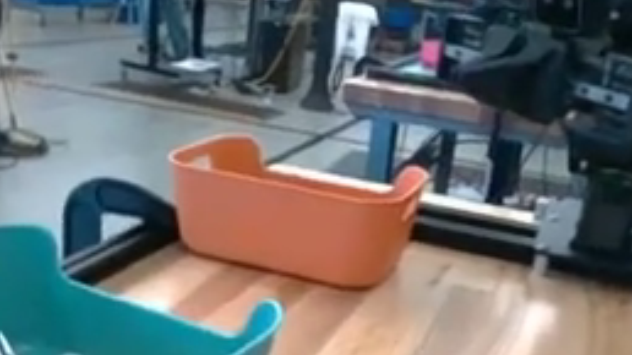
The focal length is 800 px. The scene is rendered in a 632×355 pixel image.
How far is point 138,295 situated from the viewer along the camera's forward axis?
0.591m

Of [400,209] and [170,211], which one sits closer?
[400,209]

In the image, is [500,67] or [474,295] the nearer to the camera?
[500,67]

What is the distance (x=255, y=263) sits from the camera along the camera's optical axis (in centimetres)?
65.7

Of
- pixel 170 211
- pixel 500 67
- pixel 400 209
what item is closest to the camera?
pixel 500 67

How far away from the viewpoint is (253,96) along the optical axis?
17.641ft

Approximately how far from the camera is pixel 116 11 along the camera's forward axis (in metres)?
5.750

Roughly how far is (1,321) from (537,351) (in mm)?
358

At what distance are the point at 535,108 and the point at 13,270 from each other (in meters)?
0.361

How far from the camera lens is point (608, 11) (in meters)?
0.574

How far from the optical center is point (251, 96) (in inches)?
211.73

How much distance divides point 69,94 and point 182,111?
2.600ft

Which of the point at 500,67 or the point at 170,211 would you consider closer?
the point at 500,67

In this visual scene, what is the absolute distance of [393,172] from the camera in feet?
6.258

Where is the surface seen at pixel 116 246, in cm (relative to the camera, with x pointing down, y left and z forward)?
(5.6, 15.8, 64.3)

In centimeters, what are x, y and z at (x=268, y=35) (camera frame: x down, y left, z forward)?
(-91.1, 30.1, 537.9)

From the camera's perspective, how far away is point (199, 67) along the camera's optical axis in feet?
17.879

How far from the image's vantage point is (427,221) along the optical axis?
782 mm

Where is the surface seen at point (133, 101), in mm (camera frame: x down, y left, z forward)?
(-481, 1186, 5401)

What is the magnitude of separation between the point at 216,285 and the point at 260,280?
1.49 inches

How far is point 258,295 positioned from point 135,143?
3942mm

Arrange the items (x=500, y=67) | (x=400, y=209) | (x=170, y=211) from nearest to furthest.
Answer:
(x=500, y=67), (x=400, y=209), (x=170, y=211)

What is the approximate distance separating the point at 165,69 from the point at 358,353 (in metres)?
5.063
